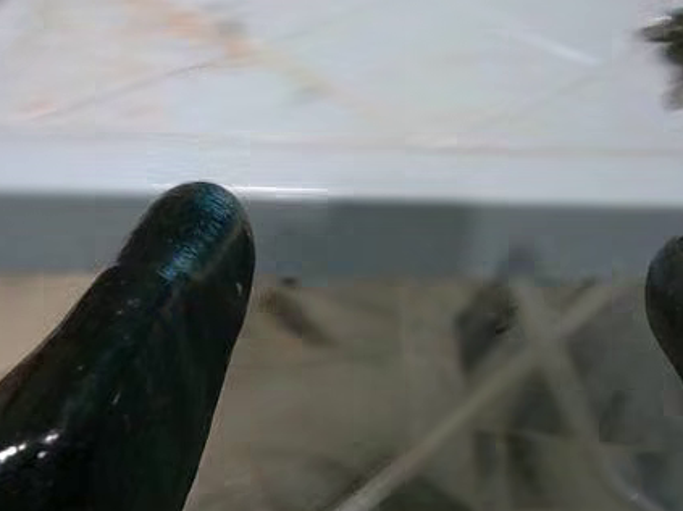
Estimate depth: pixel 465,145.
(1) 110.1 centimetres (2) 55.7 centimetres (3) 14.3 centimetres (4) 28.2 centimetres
4
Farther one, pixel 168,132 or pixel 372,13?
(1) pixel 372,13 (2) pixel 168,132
1
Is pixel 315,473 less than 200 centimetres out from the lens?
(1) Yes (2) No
1
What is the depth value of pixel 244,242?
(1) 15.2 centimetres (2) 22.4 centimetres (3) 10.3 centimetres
3
